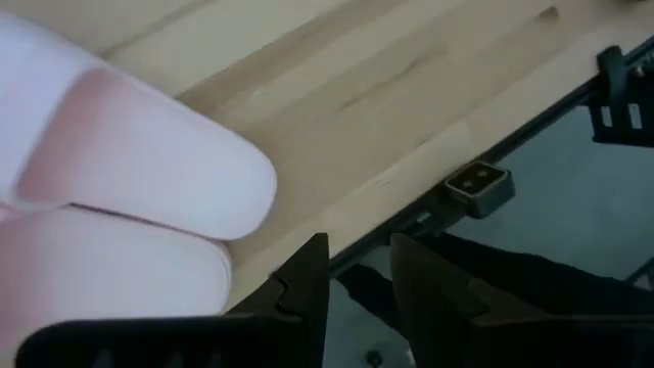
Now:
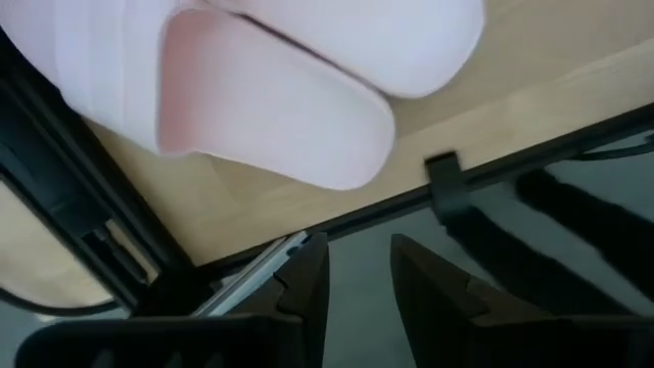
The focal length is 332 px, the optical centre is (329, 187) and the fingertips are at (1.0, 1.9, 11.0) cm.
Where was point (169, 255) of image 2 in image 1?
out of view
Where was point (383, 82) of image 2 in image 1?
[213, 232]
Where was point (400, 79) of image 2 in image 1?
[226, 225]
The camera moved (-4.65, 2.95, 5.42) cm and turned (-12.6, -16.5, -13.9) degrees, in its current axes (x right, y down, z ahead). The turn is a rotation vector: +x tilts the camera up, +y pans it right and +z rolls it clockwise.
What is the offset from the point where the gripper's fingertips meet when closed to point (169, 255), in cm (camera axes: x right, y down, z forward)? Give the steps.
Same point in image 1: out of view, so can't triangulate
Estimated depth ≈ 27.5 cm
Right of the camera ≈ -13.4 cm
Down from the camera ≈ 5.7 cm
From the fingertips = (right, down, depth) - fingertips = (-13.4, 5.7, 27.5) - (1.0, 1.9, 11.0) = (-14.4, 3.8, 16.5) cm
Would the fingertips close on that exact spot? no
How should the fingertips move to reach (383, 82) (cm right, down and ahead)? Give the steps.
Same point in image 1: (213, 232)
Lens distortion: small
With the camera's turn undone = (213, 232) rotated by (12.6, 16.5, 13.9) degrees = (314, 142)
Shift in x = 314 - 383 = -69 px
Pixels from centre = 314 - 329 = -15 px
Depth = (focal length × move right - pixels from centre × move ahead) / shift = (332 × (-4.65) - (-15) × 5.42) / (-69) = (-1543.8 - (-81.3)) / (-69) = -1462.5 / (-69) = 21.2 cm
Right of the camera = (x - centre x) × depth / focal length = (383 - 329) × 21.2 / 332 = 3.4 cm
Down from the camera = (y - centre y) × depth / focal length = (82 - 187) × 21.2 / 332 = -6.7 cm
From the fingertips = (right, down, depth) - fingertips = (3.4, -6.7, 21.2) - (1.0, 1.9, 11.0) = (2.4, -8.6, 10.2) cm
Would the fingertips close on that exact spot? no
